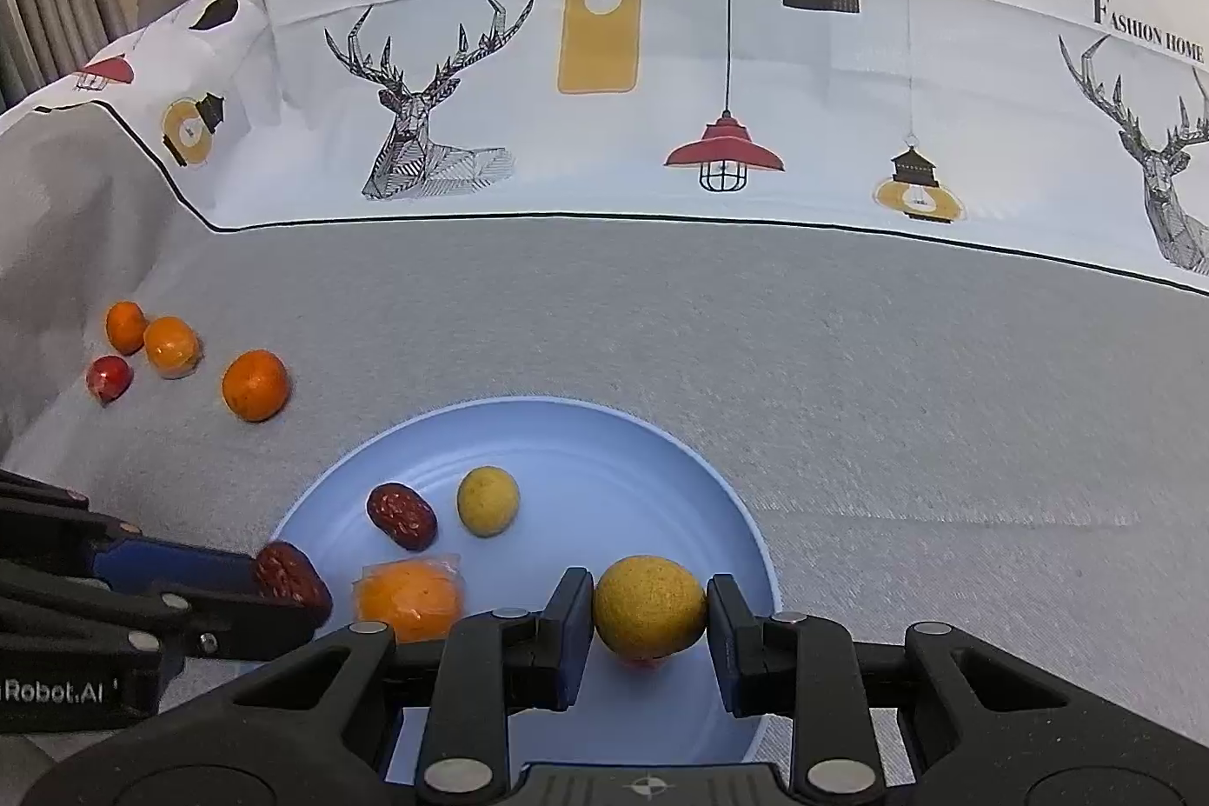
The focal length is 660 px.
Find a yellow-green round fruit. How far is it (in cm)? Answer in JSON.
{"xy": [649, 607], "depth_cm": 13.5}
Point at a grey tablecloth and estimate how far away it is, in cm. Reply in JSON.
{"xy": [919, 418], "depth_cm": 29.2}
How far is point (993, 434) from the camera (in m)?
0.284
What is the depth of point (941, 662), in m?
0.079
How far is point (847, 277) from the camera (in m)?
0.360
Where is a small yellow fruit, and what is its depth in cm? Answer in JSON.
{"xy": [488, 501], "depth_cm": 25.0}
